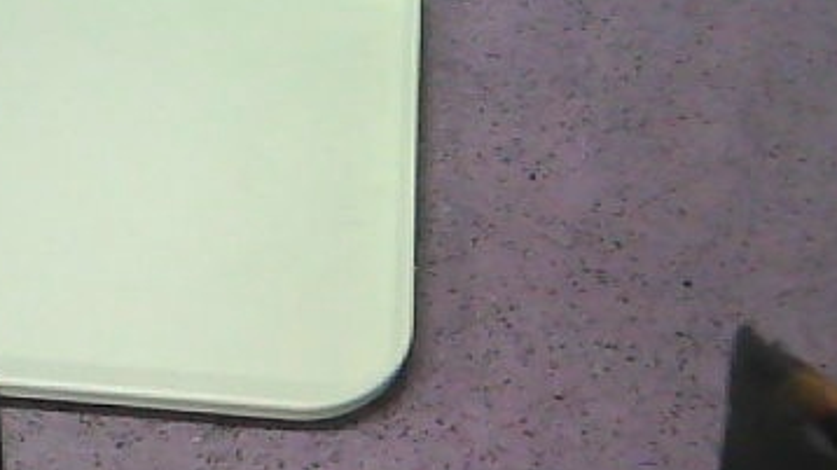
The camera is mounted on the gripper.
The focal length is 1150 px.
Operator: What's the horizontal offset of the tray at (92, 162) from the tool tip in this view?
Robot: left: 94 mm
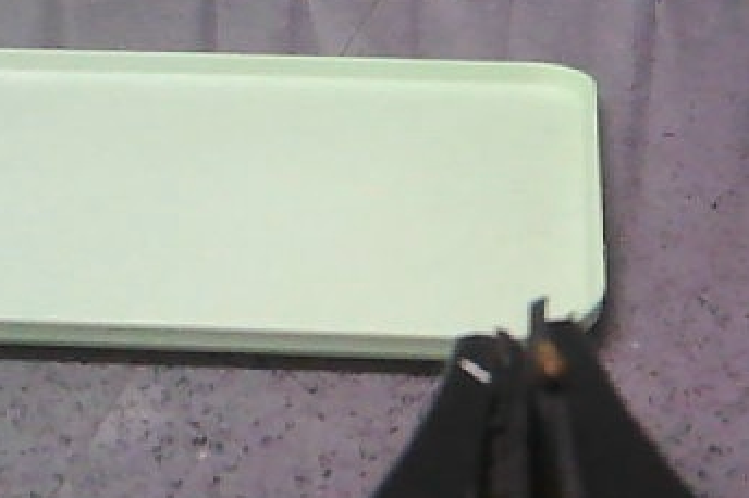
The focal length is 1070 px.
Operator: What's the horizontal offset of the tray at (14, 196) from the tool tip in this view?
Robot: left: 194 mm
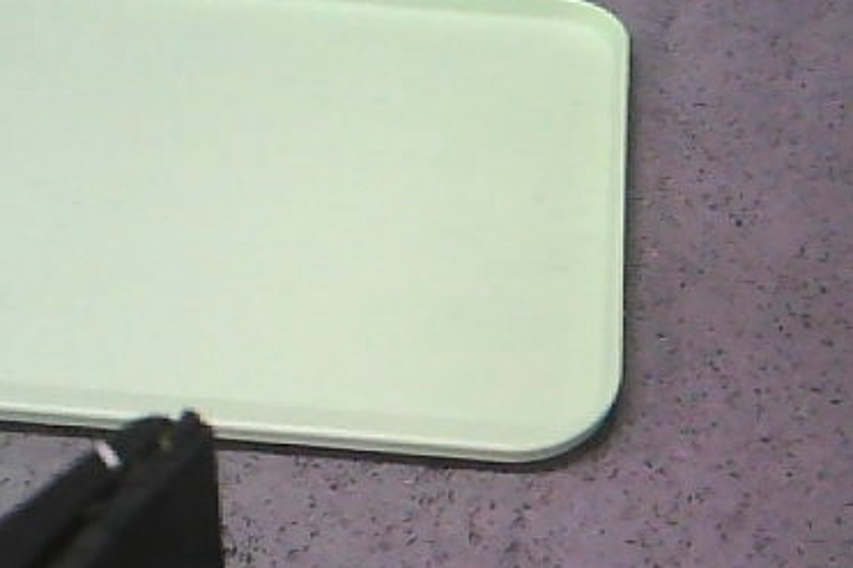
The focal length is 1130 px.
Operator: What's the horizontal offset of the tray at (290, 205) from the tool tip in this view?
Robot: left: 100 mm
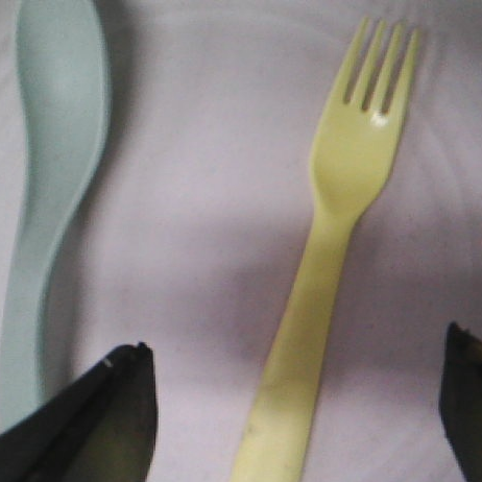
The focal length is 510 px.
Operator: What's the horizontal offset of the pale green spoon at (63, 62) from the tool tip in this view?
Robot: left: 76 mm
